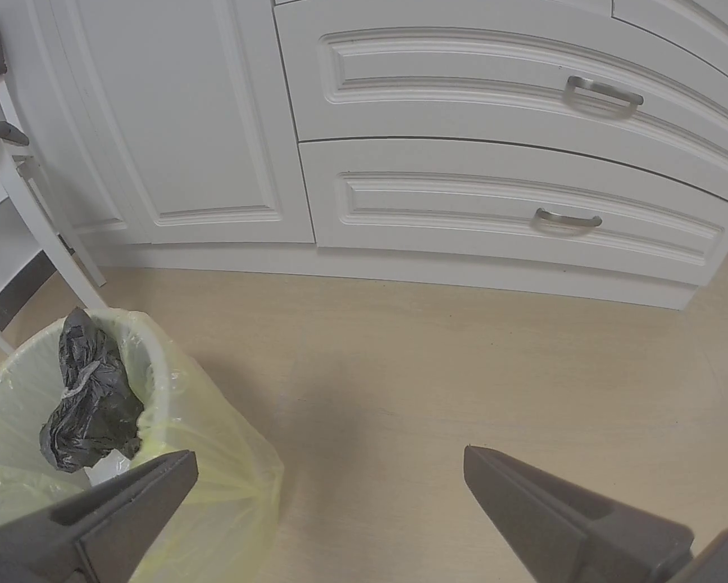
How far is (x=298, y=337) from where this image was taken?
465 mm

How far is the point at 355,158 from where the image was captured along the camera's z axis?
388mm

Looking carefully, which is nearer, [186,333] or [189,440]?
[189,440]

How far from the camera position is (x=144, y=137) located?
0.38 meters

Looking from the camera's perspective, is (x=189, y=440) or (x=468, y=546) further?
(x=468, y=546)

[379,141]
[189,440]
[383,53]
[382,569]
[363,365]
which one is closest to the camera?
[189,440]

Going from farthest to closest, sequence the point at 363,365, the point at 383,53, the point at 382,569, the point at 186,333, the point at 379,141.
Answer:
1. the point at 186,333
2. the point at 363,365
3. the point at 379,141
4. the point at 383,53
5. the point at 382,569

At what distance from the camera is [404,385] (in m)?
0.40

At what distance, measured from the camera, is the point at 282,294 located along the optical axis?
21.35 inches

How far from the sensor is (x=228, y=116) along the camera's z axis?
14.08 inches

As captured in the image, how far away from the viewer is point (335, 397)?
38.5 centimetres

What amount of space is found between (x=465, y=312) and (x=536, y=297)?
15.3cm

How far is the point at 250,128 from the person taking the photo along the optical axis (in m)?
0.37

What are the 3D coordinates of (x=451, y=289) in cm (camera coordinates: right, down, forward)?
(16.2, -0.4, 53.0)

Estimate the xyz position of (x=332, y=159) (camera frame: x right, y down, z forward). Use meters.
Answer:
(-0.041, -0.187, 0.394)

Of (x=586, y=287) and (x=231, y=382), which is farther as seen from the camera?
(x=586, y=287)

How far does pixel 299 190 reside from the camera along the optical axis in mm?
437

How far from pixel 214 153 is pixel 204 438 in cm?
42.7

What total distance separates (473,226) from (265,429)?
16.53 inches

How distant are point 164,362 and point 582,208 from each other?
0.53 metres

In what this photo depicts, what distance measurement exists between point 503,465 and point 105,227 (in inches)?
32.96

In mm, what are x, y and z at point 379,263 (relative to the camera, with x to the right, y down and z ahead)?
(29, -50, 526)

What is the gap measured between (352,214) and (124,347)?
364 millimetres
